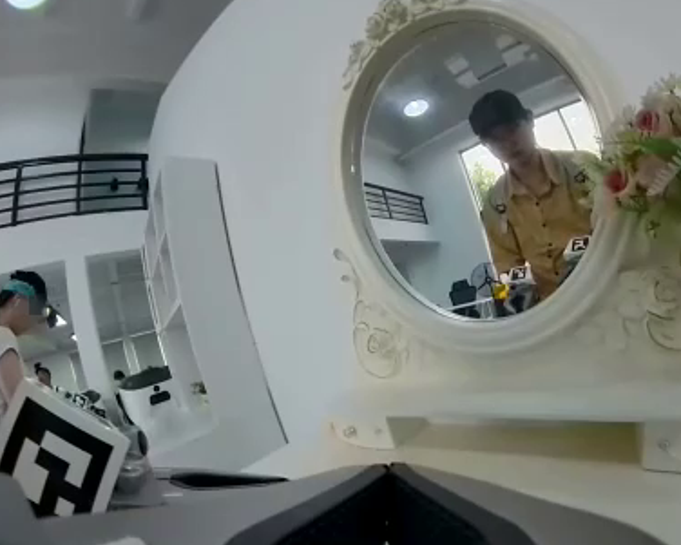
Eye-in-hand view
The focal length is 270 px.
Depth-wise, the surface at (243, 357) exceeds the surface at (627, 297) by 83.8 cm.
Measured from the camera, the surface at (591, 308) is 26.8 cm away.
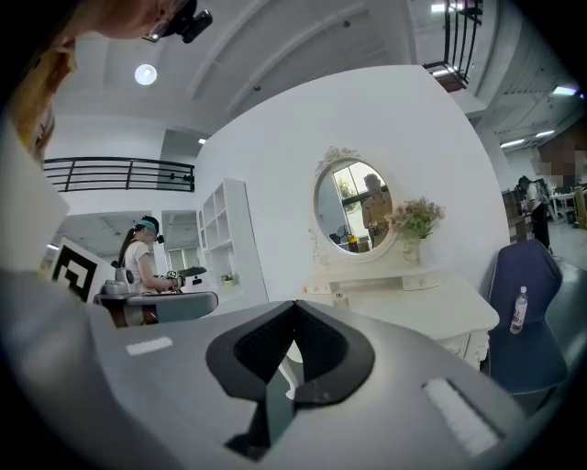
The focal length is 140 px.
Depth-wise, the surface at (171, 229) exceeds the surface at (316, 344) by 337.0 cm.
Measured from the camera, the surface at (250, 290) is 120.7 cm away.
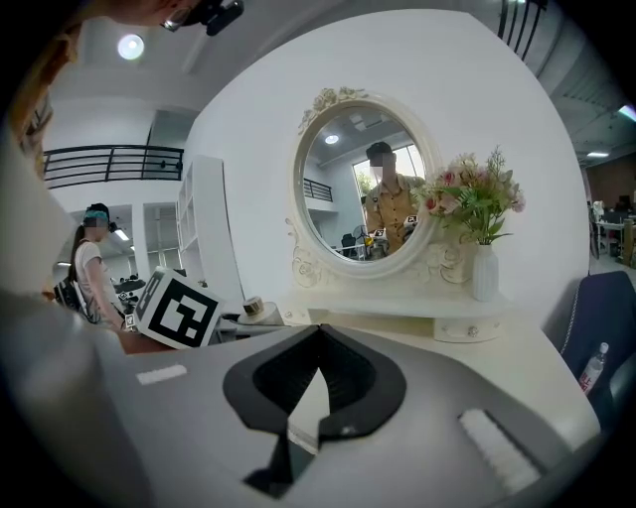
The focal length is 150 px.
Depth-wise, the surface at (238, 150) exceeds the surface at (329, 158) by 33.1 cm.
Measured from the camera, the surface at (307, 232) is 57.0 cm away.
